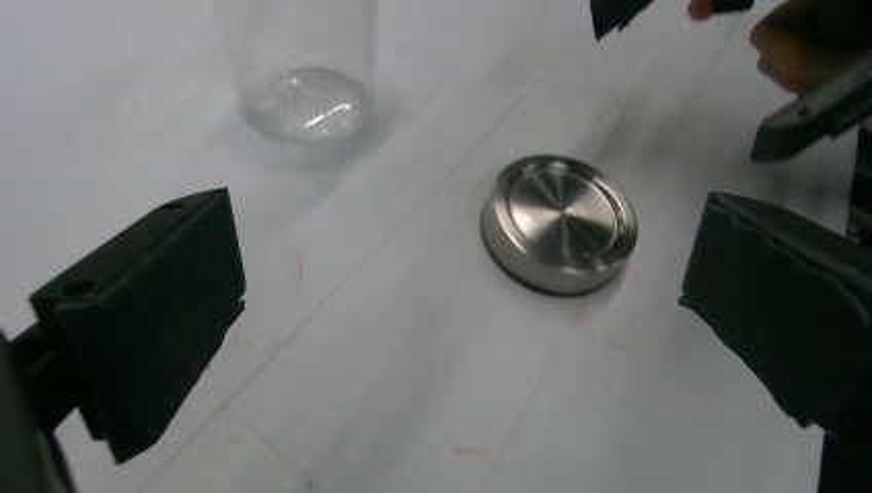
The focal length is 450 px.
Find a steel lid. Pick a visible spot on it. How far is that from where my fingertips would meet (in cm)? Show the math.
Where the fingertips would meet: at (455, 227), depth ≈ 10.8 cm
Steel lid: at (558, 216), depth ≈ 21.1 cm
Ahead = object depth - fingertip depth = 21.1 - 10.8 = 10.3 cm
Right of the fingertips ≈ 5.3 cm
Down from the fingertips ≈ -1.0 cm
Total distance = √(ahead² + right² + down²) = √(10.3² + 5.3² + (-1.0)²) = 11.6 cm
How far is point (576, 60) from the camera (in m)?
0.32
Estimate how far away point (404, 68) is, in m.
0.29
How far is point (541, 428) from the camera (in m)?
0.17
